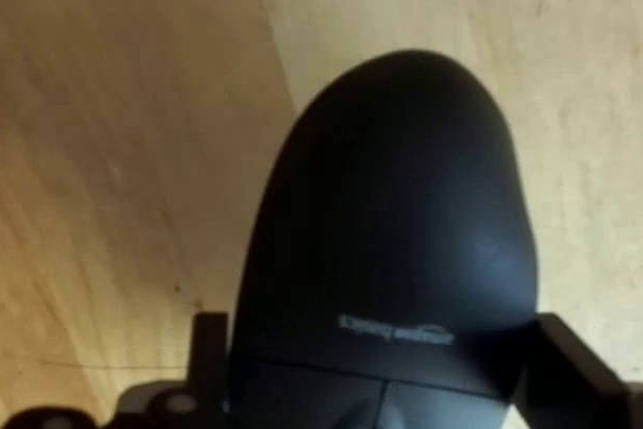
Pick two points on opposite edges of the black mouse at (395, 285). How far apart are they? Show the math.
Real size ≈ 5.7 cm
Edge pixels: (249, 249), (533, 320)
Apparent size = √((533 − 249)² + (320 − 249)²) = 293 px
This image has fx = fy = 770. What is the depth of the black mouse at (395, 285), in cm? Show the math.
Distance = focal length × real size ÷ apparent size = 770 × 5.7 ÷ 293 = 15.0 cm
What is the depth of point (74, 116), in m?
0.210
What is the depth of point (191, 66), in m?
0.203
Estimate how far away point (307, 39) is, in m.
0.198
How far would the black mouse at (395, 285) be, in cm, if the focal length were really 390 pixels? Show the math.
Distance = focal length × real size ÷ apparent size = 390 × 5.7 ÷ 293 = 7.6 cm
